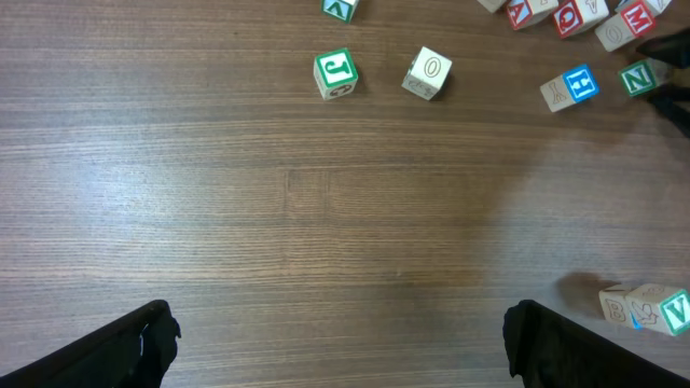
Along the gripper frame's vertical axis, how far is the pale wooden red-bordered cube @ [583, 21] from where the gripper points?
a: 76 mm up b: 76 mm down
a
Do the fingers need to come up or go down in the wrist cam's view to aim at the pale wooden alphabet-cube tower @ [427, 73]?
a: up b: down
a
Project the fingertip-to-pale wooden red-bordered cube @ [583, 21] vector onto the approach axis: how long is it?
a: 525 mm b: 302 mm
b
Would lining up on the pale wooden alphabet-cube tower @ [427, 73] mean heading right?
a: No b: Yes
b
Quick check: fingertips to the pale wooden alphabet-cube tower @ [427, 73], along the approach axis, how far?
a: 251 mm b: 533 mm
a
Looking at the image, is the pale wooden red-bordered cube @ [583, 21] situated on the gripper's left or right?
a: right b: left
a
